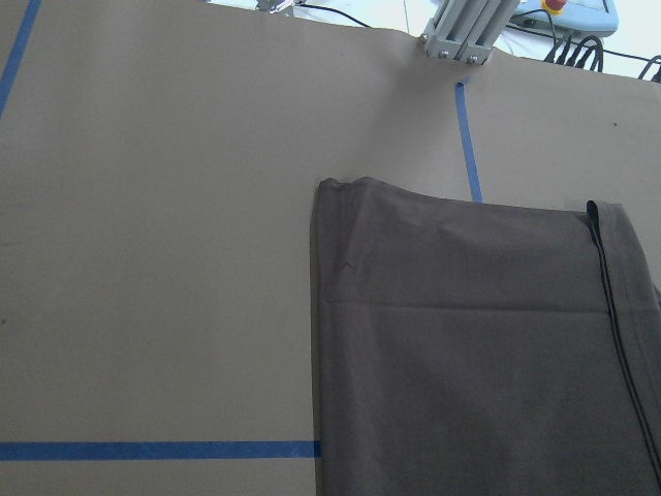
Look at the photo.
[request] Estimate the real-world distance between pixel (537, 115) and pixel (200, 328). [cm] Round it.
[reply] That's roughly 40 centimetres.
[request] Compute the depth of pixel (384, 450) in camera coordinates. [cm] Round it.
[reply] I'd estimate 32 centimetres.
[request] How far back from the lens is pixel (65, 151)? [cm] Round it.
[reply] Its depth is about 36 centimetres.
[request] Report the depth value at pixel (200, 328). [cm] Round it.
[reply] 33 centimetres or so.
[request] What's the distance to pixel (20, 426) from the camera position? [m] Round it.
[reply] That's 0.28 metres.
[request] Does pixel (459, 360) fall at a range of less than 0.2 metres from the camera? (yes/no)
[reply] no
